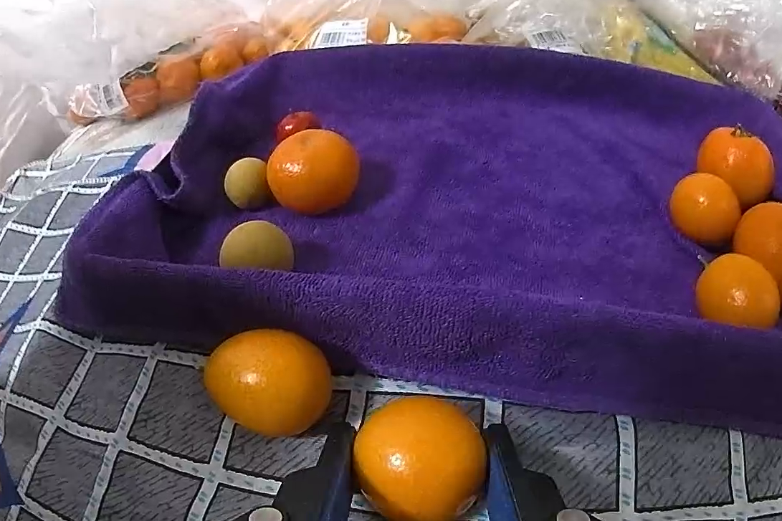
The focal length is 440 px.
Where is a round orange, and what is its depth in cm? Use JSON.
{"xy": [312, 170], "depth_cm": 17.2}
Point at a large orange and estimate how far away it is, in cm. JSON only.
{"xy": [420, 455], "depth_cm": 10.1}
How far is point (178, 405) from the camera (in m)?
0.139
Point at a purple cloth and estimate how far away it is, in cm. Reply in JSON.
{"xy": [504, 251], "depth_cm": 16.8}
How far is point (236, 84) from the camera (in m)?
0.226
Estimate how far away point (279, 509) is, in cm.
7.9
